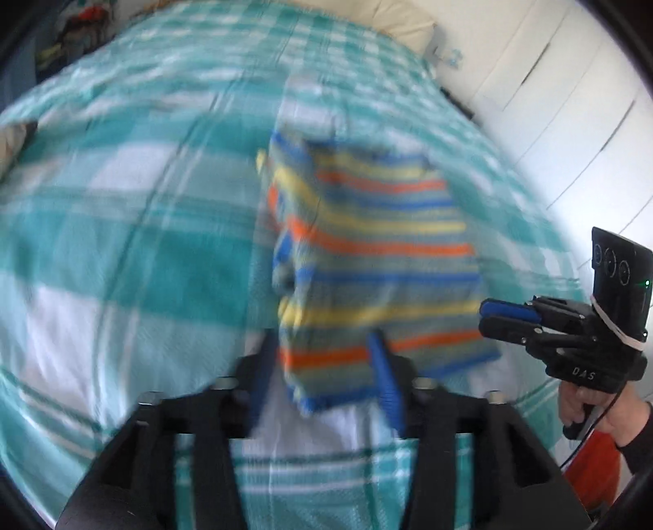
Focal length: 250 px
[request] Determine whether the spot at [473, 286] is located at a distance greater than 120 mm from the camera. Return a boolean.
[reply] True
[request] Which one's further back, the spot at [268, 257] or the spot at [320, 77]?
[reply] The spot at [320, 77].
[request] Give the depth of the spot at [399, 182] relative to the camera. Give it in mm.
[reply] 256 mm.
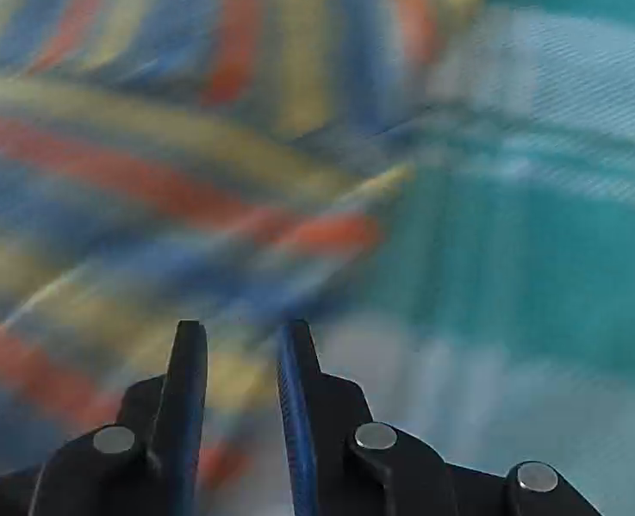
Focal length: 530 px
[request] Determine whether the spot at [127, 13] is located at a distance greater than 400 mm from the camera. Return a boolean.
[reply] False
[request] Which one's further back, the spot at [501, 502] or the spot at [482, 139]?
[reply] The spot at [482, 139].
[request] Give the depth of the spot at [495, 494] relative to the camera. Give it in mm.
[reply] 75 mm.
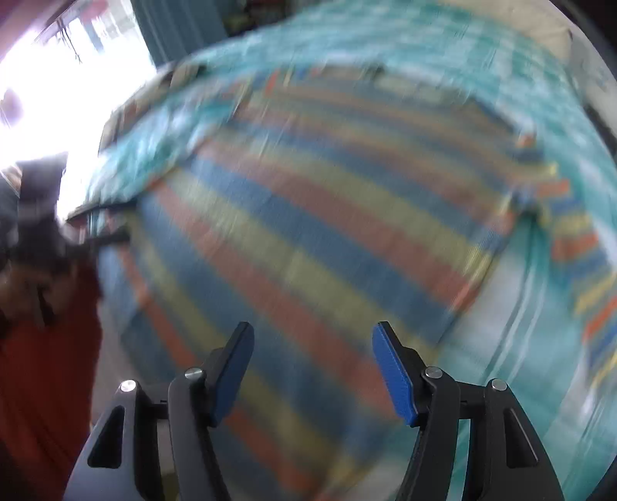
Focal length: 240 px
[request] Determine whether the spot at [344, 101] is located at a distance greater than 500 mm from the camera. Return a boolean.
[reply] False
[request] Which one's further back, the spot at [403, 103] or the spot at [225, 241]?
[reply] The spot at [403, 103].
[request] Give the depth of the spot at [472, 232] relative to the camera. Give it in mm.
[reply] 143 mm.
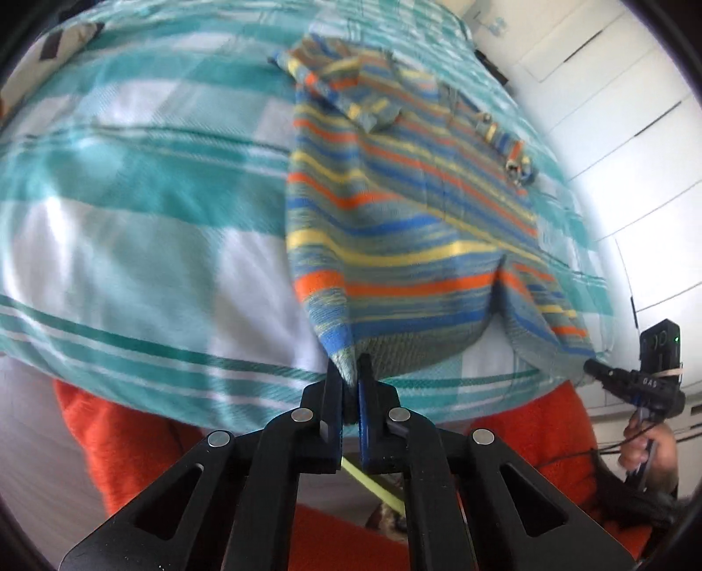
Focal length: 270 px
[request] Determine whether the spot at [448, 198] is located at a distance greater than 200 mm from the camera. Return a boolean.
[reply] True
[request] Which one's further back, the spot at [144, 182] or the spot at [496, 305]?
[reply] The spot at [496, 305].
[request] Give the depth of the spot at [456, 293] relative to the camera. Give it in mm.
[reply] 190 mm.
